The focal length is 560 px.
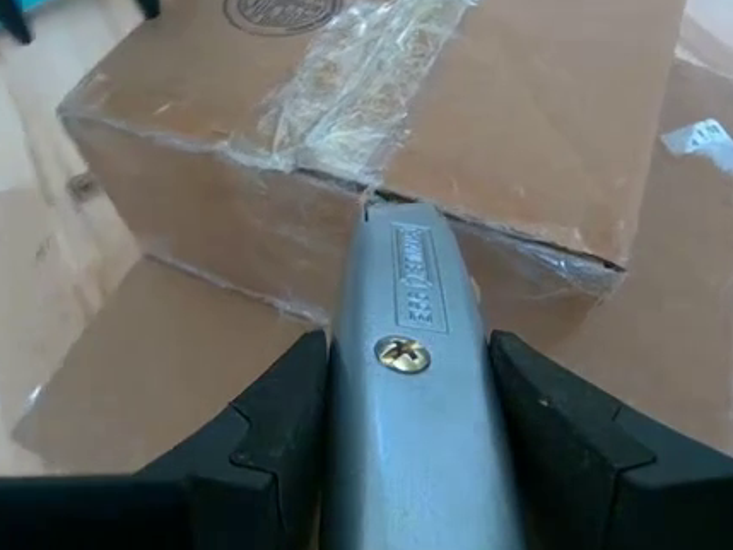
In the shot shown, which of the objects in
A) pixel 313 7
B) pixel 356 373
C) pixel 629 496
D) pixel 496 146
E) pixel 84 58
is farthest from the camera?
pixel 84 58

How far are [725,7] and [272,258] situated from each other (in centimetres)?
39.5

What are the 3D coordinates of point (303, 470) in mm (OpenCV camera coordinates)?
(-8, 25, 73)

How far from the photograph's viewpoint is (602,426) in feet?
0.230

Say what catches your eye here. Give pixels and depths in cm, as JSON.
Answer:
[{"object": "silver utility knife", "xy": [405, 368], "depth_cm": 8.4}]

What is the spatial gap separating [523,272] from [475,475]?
113mm

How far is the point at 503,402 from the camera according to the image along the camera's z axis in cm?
9.1

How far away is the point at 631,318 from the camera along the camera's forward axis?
0.275 meters

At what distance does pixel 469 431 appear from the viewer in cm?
7.7

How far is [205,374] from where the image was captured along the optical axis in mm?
255

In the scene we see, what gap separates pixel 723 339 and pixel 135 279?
0.950ft

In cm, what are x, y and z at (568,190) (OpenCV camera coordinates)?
(6.2, -2.6, 17.2)

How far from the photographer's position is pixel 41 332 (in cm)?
26.3

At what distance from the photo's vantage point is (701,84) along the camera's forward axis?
14.23 inches

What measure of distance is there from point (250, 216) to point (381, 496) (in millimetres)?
158

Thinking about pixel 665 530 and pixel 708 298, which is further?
pixel 708 298

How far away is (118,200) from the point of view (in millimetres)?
245

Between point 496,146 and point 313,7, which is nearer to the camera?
point 496,146
